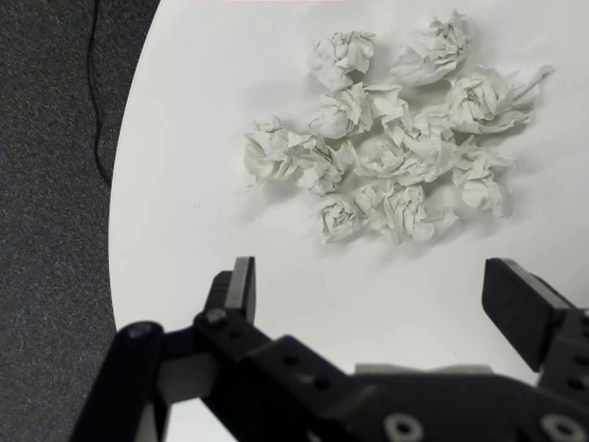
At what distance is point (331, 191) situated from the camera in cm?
36.1

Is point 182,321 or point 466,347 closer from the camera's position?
point 466,347

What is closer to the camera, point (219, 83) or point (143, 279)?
point (219, 83)

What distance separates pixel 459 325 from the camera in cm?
40.0

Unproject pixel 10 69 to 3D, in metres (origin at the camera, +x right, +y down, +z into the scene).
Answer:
(-0.760, -0.405, 1.106)

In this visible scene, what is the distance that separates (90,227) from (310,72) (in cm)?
113.2

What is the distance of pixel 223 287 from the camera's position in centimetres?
13.4

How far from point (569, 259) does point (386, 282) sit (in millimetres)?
154

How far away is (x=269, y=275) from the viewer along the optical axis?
1.329 feet

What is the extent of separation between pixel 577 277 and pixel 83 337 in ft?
4.859

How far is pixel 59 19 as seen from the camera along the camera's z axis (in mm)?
1042

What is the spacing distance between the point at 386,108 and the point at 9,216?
135.7 cm

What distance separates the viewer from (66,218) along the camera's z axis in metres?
1.259

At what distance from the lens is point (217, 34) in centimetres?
33.0

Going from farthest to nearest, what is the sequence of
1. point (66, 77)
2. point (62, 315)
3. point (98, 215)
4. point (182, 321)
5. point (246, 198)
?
point (62, 315)
point (98, 215)
point (66, 77)
point (182, 321)
point (246, 198)

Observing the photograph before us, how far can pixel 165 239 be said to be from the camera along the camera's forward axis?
0.403m

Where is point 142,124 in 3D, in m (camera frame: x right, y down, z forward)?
(-0.133, -0.085, 0.364)

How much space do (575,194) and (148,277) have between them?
0.390 metres

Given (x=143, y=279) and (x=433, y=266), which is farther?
(x=143, y=279)

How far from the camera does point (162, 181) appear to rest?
381 mm

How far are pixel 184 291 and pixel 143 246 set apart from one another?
6.1 centimetres

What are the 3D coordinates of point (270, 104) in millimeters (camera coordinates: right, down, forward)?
(-20, -96, 346)

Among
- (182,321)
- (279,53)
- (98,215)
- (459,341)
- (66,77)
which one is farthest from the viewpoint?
(98,215)
